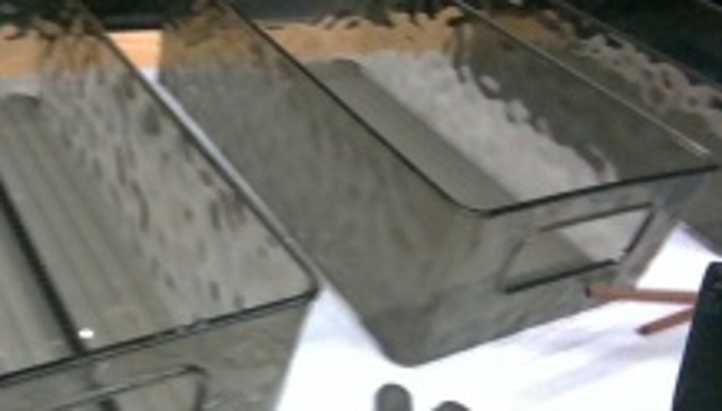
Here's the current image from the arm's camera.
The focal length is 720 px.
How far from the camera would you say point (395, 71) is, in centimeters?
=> approx. 49.0 centimeters
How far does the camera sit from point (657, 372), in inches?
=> approx. 13.0 inches
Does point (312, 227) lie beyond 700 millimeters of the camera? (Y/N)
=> N
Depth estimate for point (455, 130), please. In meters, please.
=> approx. 0.454 meters
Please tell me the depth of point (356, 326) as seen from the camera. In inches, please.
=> approx. 11.8 inches
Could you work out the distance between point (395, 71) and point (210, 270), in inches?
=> approx. 11.0 inches
